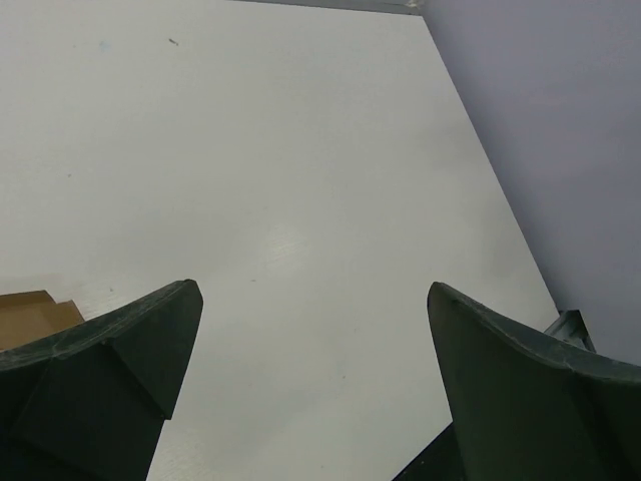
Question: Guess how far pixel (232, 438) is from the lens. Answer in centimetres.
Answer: 41

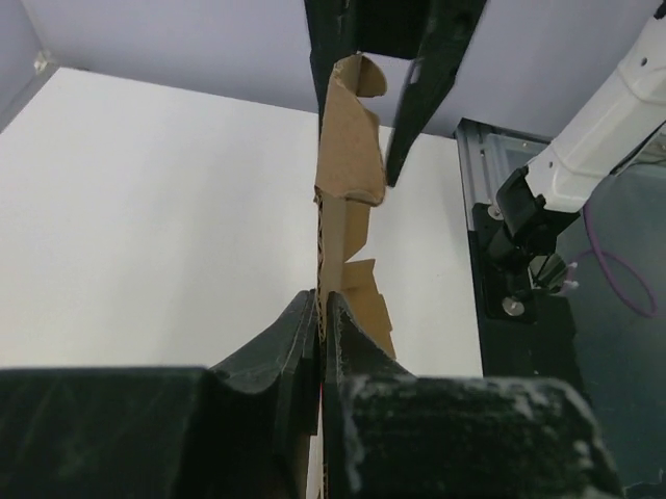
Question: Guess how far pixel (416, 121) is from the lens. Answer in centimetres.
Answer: 19

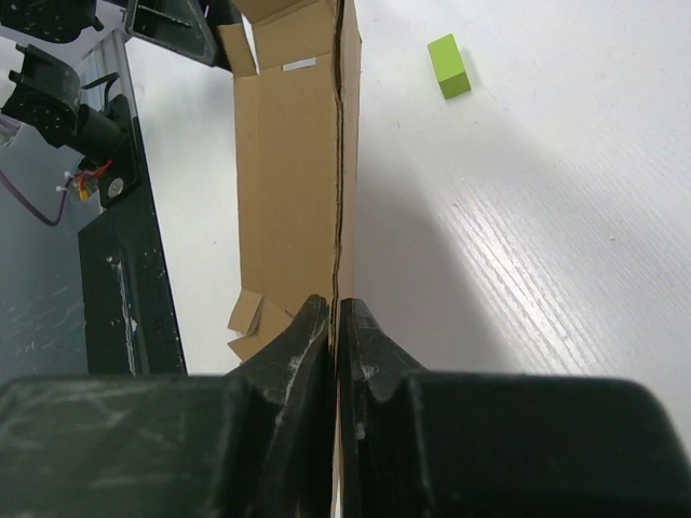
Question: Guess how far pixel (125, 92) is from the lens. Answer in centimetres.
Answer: 66

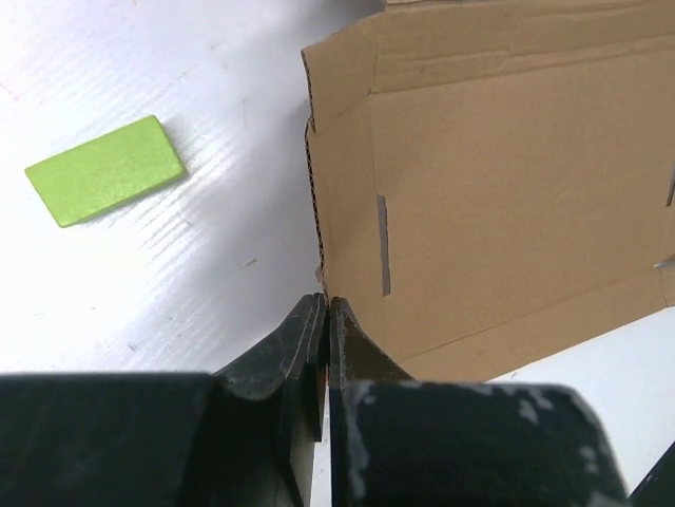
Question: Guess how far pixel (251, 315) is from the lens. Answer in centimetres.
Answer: 20

